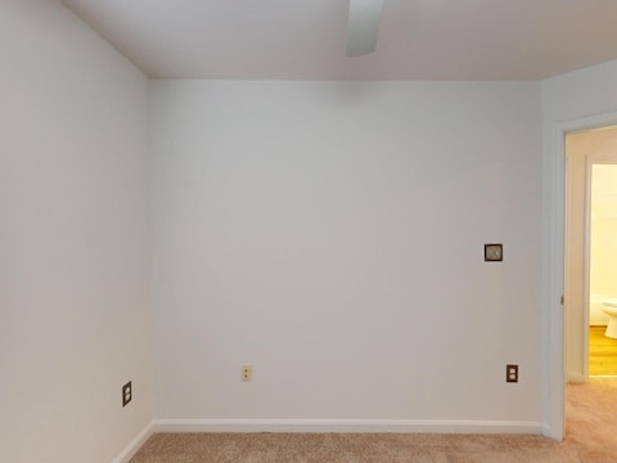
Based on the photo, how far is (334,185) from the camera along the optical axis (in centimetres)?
257

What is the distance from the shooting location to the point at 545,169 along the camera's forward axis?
2.45 metres

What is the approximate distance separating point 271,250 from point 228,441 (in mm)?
1272

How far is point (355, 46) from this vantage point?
5.25 feet

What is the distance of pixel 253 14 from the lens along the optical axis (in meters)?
1.78

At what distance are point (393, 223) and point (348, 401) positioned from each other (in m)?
1.27

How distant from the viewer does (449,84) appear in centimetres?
250

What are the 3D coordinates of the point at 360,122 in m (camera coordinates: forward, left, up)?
(2.55, -0.36, 0.74)

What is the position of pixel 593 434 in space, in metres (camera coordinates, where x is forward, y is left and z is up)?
(2.46, -1.95, -1.38)

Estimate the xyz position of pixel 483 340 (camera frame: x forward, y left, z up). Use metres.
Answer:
(2.52, -1.21, -0.74)

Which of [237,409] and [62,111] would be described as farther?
[237,409]

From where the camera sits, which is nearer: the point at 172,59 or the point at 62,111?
the point at 62,111

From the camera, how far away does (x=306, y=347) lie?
260 centimetres

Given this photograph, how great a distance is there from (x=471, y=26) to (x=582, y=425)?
2766 millimetres

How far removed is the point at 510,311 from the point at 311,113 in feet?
6.28

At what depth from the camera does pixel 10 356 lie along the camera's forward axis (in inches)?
59.7

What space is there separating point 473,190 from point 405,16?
4.15 feet

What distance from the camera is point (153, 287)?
8.60 feet

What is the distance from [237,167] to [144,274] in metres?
0.93

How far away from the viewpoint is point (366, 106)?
2.55 m
